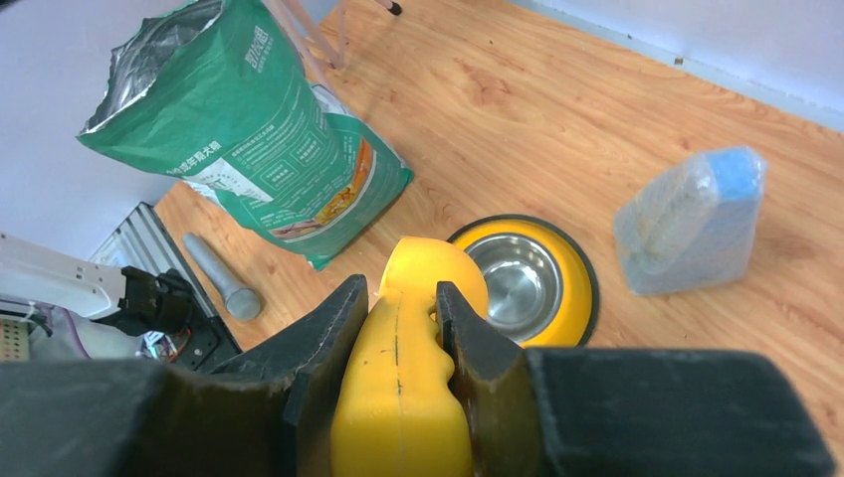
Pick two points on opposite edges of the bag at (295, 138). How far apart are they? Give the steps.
True size ≈ 35.9 cm
Edge pixels: (122, 46), (398, 193)
Size in the image = √((398 − 122)² + (193 − 46)²) = 313 px
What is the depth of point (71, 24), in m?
0.646
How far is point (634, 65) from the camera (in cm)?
58.2
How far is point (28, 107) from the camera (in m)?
0.668
